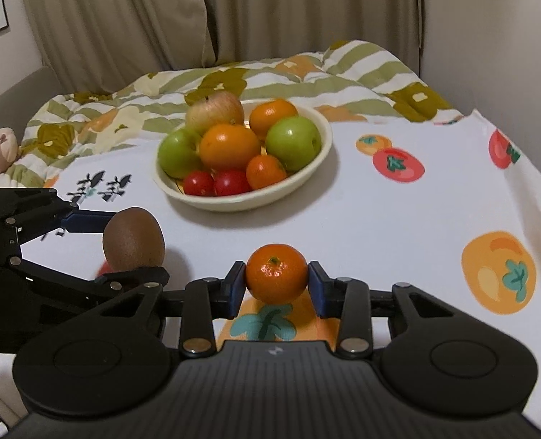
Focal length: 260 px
> Depth-wise, which is further back, the point at (167, 243) or the point at (175, 66)?
point at (175, 66)
> Along the camera's depth axis, how much farther is the point at (159, 138) than the point at (251, 221), in cm? Digits only.
53.1
> Distance from camera: which is greater, the point at (198, 233) or the point at (379, 324)?
point at (198, 233)
> Distance, the point at (251, 221) to the point at (379, 324), in cm? Digits only.
14.2
> Can you measure the point at (167, 243) to the point at (175, 66), in cm? Digits only.
125.6
> Distance from camera to the point at (67, 74): does it exceed 260 cm?
No.
